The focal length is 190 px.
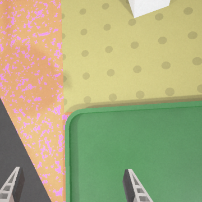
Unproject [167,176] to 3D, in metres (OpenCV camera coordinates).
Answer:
(0.084, 0.097, 0.262)

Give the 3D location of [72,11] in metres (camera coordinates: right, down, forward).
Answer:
(-0.051, -0.159, 0.334)

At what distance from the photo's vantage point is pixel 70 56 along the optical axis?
0.318 metres

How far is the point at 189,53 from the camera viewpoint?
0.952 ft

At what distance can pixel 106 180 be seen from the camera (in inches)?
10.67

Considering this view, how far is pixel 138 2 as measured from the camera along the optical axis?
0.914ft

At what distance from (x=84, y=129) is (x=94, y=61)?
0.109m

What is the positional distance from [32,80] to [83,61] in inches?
3.79

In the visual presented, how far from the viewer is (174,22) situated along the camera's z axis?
0.990ft

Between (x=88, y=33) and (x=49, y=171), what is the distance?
23.4 centimetres

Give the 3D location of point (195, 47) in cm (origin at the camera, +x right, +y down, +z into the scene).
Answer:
(13.0, -7.5, 29.1)

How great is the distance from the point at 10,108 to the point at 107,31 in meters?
0.212

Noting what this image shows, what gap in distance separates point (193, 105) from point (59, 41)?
0.229 meters

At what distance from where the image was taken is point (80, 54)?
0.316 meters

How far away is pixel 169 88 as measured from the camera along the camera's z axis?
0.936 feet

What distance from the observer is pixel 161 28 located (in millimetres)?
303

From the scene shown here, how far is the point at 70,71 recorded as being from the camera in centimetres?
31.3
